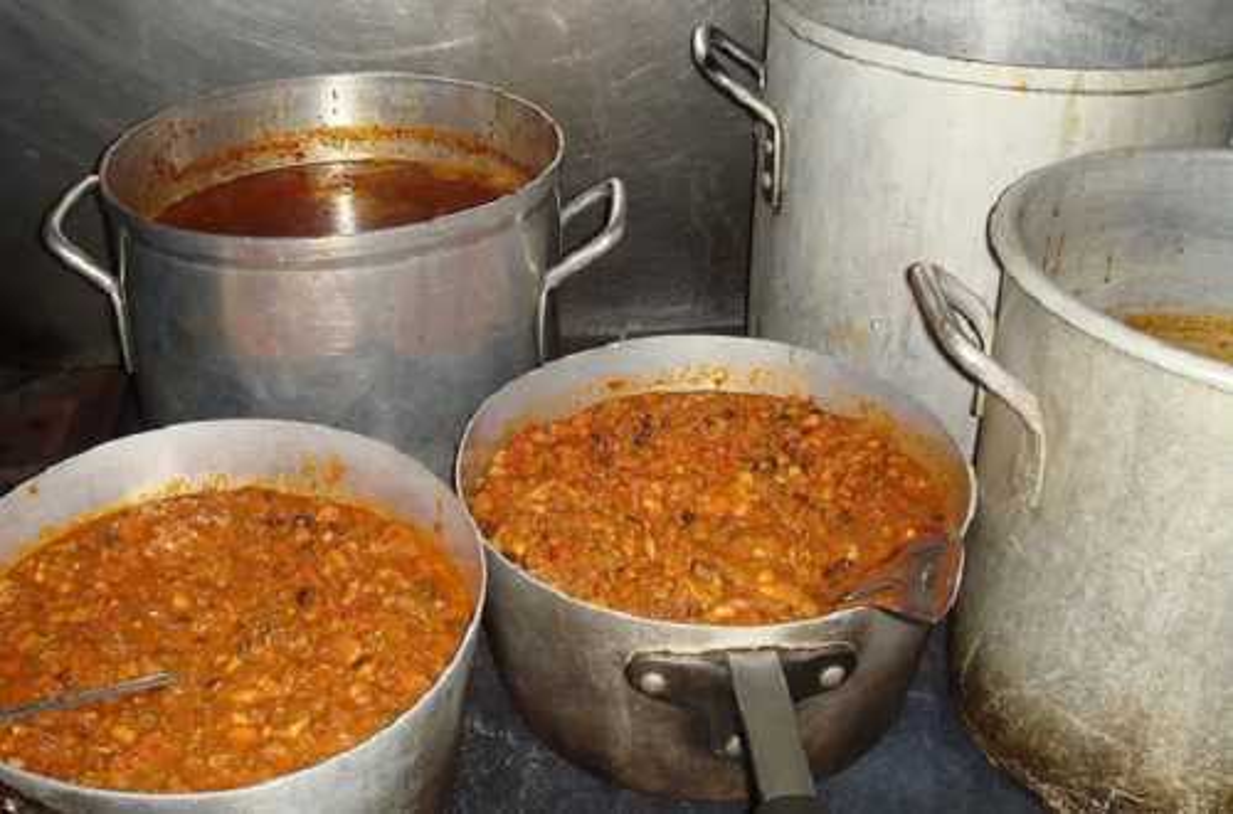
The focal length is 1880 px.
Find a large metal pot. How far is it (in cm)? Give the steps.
Location: (351, 287)
Opposite edges: (70, 267), (617, 238)
Span in pixels = √((617 - 70)² + (267 - 238)²) = 548 px
Physical span ≈ 43.1 cm
Depth = focal length × physical span / span in pixels = 1880 × 43.1 / 548 = 147.9 cm
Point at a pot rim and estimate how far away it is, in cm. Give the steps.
Location: (701, 630)
Opposite edges: (464, 506), (972, 516)
Span in pixels = √((972 - 464)² + (516 - 506)²) = 508 px
Physical span ≈ 33.4 cm
Depth = focal length × physical span / span in pixels = 1880 × 33.4 / 508 = 123.6 cm
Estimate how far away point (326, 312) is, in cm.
142.1
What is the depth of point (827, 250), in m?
1.563
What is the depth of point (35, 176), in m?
1.828
